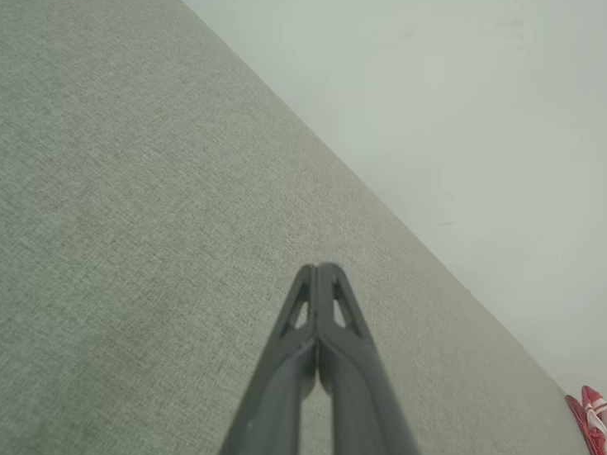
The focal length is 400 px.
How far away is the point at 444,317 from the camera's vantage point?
0.386 metres

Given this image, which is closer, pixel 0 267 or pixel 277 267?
pixel 0 267

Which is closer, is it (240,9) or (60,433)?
(60,433)

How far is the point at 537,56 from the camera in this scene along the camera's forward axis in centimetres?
54.9

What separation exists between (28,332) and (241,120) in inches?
9.28

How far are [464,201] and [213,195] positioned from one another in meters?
0.522

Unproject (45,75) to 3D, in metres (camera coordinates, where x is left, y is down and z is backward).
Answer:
(0.138, -0.081, -0.221)

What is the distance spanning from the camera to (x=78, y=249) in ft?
0.572

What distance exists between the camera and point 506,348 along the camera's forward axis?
1.567 ft

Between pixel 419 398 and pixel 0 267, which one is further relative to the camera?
pixel 419 398

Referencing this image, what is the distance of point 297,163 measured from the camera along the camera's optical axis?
0.362m

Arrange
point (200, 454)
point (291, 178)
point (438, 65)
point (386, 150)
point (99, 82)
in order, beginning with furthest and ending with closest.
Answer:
point (386, 150)
point (438, 65)
point (291, 178)
point (99, 82)
point (200, 454)

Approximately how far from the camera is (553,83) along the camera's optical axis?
1.843 feet

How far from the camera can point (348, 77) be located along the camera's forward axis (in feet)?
1.965

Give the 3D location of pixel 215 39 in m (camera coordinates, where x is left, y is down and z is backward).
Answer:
(0.090, -0.193, -0.430)

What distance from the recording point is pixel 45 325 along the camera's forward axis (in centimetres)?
15.0

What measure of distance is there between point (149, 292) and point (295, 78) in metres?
0.497

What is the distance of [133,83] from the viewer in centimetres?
26.9

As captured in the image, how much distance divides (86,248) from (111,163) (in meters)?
0.056

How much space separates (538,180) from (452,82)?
0.212 meters

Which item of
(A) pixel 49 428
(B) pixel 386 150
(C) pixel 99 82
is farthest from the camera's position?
(B) pixel 386 150

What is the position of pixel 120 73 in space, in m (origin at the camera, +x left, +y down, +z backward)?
(0.117, -0.098, -0.266)

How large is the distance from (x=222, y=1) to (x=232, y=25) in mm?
31
